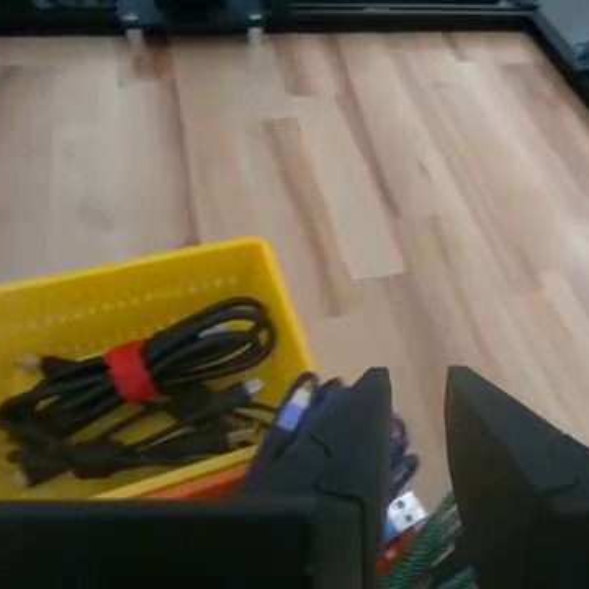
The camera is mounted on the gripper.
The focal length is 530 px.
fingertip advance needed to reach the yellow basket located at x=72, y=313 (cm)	15
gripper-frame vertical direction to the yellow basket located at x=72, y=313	down
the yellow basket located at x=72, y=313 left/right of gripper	left
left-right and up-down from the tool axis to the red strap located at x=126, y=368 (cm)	left 12, then down 6
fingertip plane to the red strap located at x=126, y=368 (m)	0.12
